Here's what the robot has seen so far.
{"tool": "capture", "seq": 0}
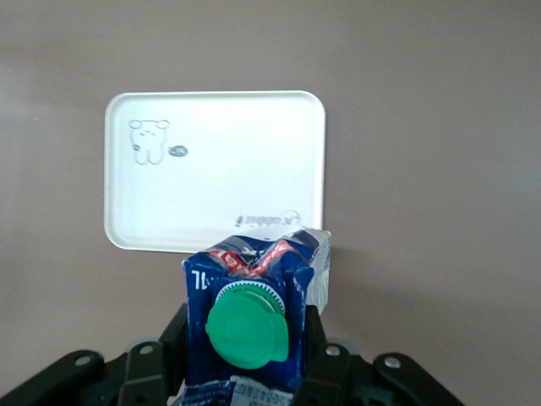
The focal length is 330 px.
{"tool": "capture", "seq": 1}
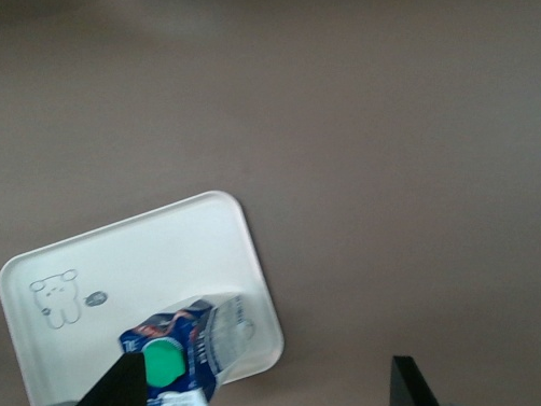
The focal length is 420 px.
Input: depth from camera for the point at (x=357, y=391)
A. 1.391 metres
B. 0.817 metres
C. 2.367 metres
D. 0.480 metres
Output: D
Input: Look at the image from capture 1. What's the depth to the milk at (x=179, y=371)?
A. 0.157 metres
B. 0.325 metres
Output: B
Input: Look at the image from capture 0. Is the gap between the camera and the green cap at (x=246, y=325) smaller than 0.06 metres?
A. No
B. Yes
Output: A
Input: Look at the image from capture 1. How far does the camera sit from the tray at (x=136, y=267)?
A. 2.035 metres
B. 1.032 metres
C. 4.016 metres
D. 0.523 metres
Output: D
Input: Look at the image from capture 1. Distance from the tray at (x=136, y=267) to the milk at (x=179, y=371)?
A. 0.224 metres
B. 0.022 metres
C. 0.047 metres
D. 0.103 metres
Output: A
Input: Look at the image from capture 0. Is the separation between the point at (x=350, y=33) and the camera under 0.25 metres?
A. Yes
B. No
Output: B
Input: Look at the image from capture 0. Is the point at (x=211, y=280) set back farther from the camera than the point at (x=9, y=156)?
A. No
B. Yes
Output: A
